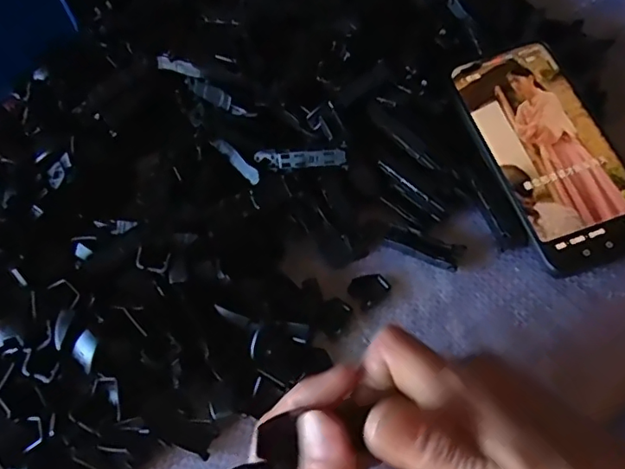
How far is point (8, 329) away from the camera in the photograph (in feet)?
1.00

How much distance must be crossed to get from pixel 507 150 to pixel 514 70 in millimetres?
65

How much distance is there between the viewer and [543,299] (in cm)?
32.2

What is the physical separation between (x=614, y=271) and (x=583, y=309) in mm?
35

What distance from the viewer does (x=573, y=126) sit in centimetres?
35.6

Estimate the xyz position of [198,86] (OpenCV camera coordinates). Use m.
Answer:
(-0.079, -0.102, 0.380)

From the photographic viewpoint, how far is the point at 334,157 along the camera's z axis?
1.137 feet

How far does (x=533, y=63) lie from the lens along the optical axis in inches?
14.81

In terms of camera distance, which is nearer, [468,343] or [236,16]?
[468,343]

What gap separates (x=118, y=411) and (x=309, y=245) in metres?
0.14

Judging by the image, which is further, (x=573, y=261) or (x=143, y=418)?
(x=573, y=261)

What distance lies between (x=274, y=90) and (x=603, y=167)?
215 mm

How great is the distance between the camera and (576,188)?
0.34 meters

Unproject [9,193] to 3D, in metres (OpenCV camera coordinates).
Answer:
(-0.197, -0.027, 0.358)

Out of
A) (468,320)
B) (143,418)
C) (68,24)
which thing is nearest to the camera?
(143,418)

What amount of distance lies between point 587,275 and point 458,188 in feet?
0.31

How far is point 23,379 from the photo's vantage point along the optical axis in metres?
0.29

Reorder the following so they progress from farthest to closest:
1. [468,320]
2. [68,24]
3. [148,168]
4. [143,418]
[68,24], [148,168], [468,320], [143,418]

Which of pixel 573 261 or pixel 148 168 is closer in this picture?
pixel 573 261

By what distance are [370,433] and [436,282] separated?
16.7 centimetres

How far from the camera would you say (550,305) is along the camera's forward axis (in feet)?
1.05

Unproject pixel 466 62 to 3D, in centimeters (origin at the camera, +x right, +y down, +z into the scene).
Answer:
(10.8, -12.0, 38.1)

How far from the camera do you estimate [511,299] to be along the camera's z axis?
0.32 meters
